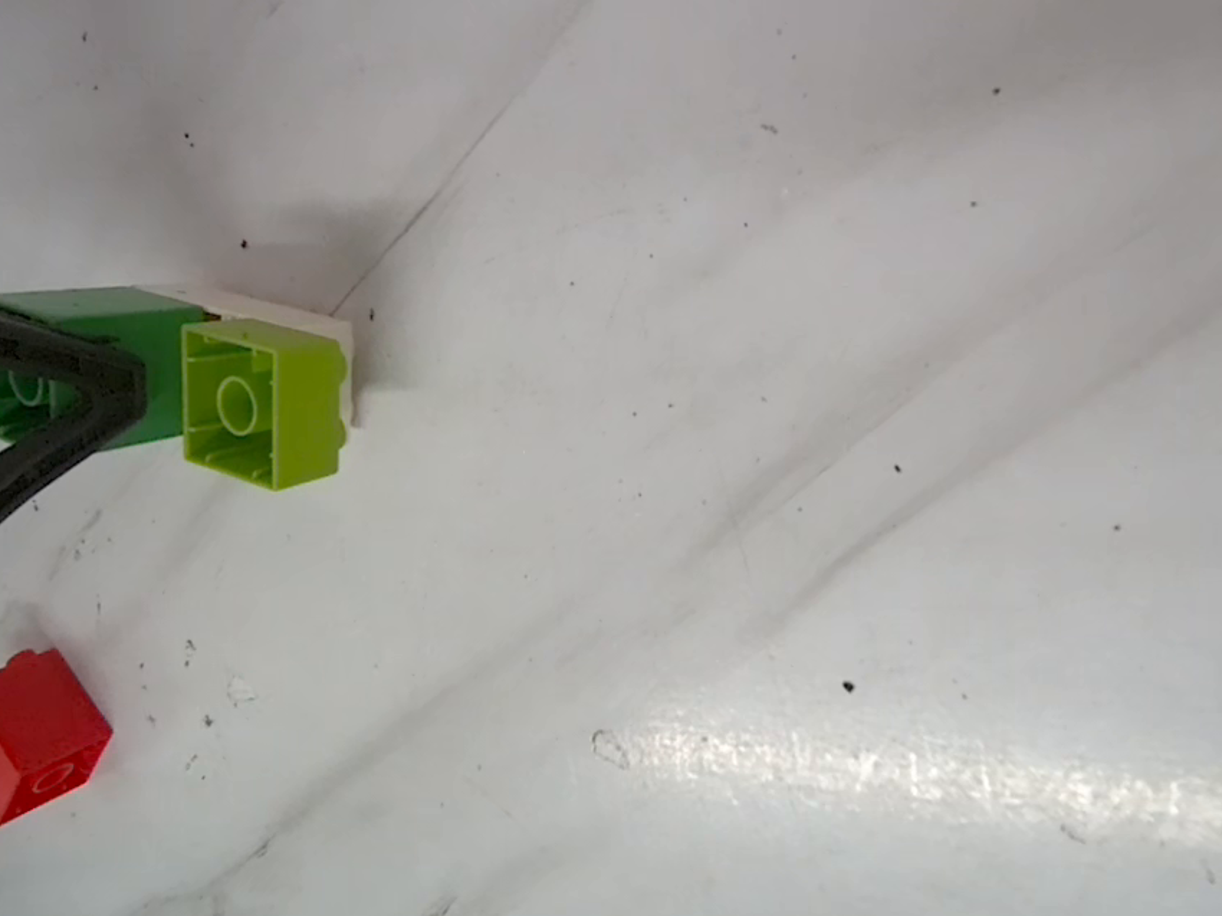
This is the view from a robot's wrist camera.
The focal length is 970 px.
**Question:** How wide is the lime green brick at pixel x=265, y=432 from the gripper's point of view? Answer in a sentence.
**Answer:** I'd estimate 38 millimeters.

